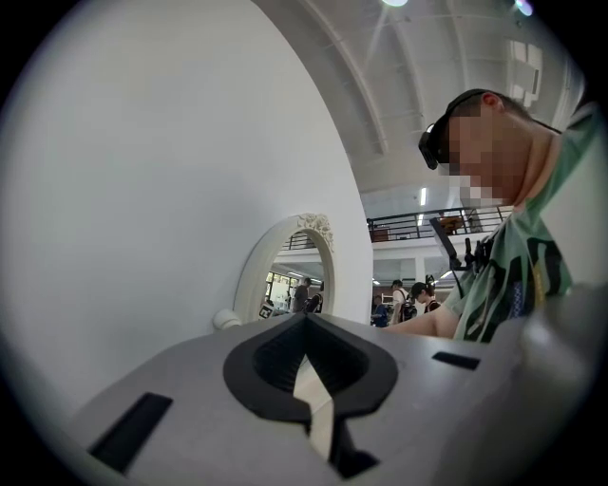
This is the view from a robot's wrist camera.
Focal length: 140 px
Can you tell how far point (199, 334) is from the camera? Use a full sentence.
The camera's distance to point (199, 334) comes out to 250 millimeters.
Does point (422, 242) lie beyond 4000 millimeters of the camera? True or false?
False.
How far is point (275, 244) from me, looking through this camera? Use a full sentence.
From the lens, point (275, 244) is about 410 millimeters away.
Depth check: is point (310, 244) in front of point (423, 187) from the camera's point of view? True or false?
True.
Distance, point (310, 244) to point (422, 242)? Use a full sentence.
The direct distance between point (310, 244) and point (422, 242) works out to 3356 millimeters.
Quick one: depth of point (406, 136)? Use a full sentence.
The depth of point (406, 136) is 3033 millimeters.
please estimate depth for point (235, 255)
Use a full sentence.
Point (235, 255) is at a depth of 351 millimeters.
